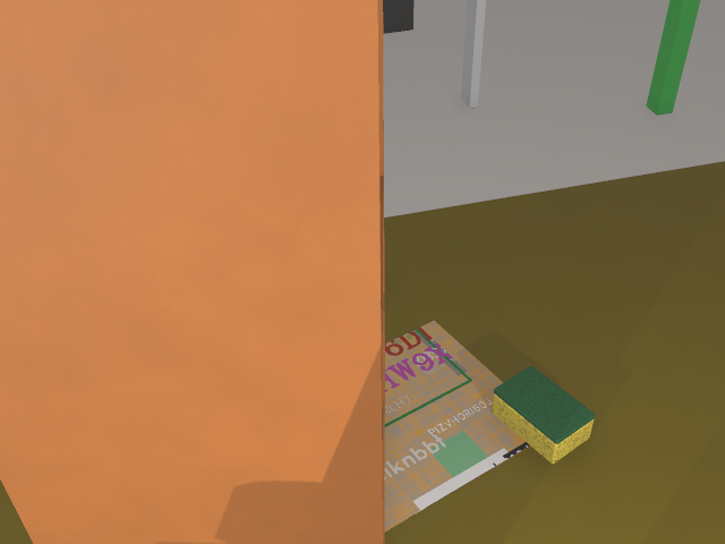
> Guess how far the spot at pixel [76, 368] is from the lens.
approximately 347mm
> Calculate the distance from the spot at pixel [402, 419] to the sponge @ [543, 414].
approximately 143mm
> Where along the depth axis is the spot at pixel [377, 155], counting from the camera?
approximately 275mm
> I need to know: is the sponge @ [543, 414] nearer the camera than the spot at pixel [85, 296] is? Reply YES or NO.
NO
